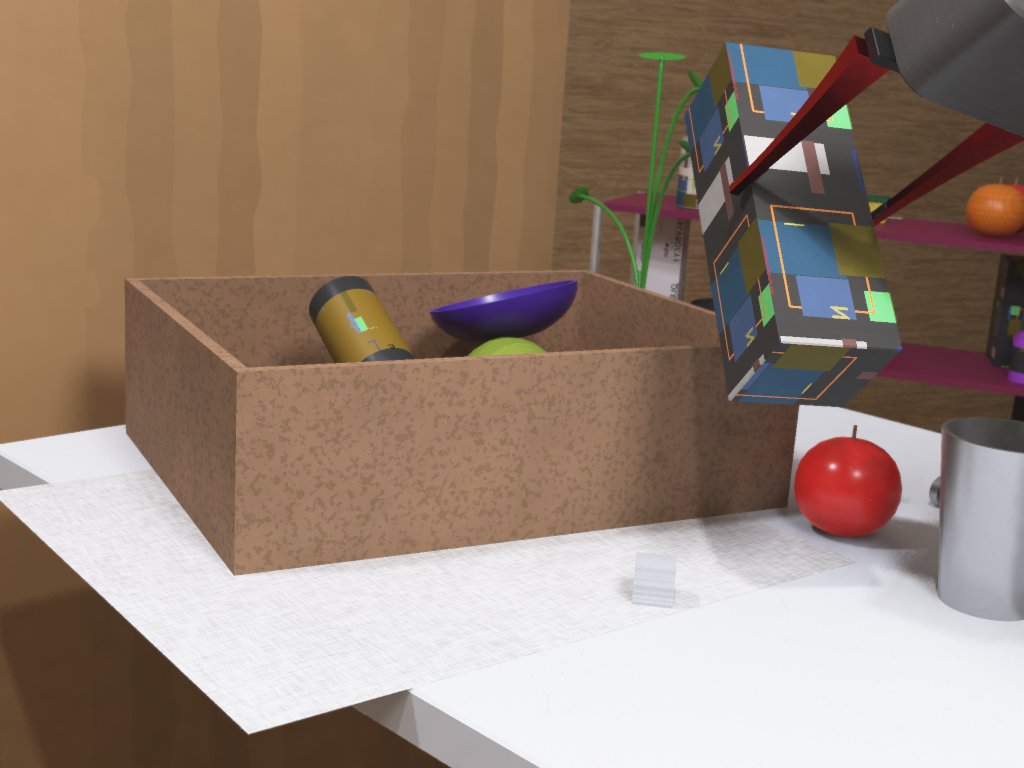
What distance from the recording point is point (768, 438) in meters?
0.911

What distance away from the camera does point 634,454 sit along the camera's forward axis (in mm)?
861

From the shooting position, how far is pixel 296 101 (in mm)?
1205

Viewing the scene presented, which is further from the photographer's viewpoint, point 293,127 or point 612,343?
point 293,127

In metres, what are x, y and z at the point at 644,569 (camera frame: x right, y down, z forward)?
(0.075, 0.105, 0.741)

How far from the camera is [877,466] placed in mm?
855

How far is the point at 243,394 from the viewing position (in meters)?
0.727

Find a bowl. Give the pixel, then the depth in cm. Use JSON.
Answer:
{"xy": [507, 312], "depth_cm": 97.3}

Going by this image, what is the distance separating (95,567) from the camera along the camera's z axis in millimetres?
750

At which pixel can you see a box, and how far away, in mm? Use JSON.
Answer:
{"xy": [787, 236], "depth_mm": 698}

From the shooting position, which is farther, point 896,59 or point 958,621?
point 958,621

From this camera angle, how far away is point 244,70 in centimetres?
116.0

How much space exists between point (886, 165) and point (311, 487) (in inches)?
145.10

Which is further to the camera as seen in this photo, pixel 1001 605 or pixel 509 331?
pixel 509 331

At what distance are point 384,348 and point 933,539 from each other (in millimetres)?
395

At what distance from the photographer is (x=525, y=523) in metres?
0.835

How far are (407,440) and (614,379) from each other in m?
0.145

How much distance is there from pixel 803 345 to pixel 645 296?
15.85 inches

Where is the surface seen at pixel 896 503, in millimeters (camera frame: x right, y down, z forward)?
(253, 79, 863)
